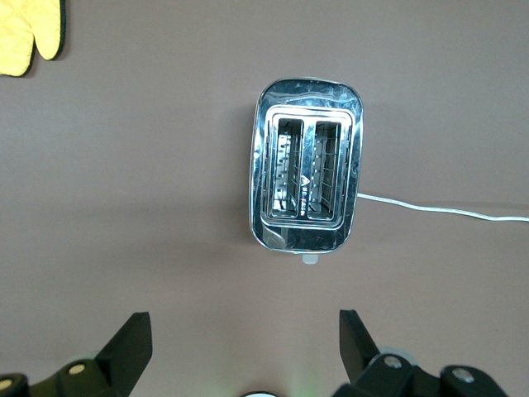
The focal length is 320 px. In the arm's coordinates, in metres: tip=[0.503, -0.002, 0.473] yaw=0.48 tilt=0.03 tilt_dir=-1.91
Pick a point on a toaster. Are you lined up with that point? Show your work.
Toaster: pixel (307, 124)
Going straight down, the gripper lands at: (261, 213)
Gap right in the image ≈ 0.066 m
Gap up in the image ≈ 0.123 m
Image right, in the arm's axes = (cos(yaw), sin(yaw)) = (cos(0.48), sin(0.48)) = (0.887, 0.462)
Image up, in the arm's axes = (-sin(yaw), cos(yaw)) = (-0.462, 0.887)
Move = gap right * image right + gap up * image up = 0.066 * (0.887, 0.462) + 0.123 * (-0.462, 0.887) = (0.002, 0.140) m
Target = tip + move = (0.503, -0.002) + (0.002, 0.140) = (0.505, 0.138) m
Length of the move = sqrt(0.002^2 + 0.140^2) = 0.140 m
Lined up (within 0.02 m)? 0.140 >= 0.02, so no
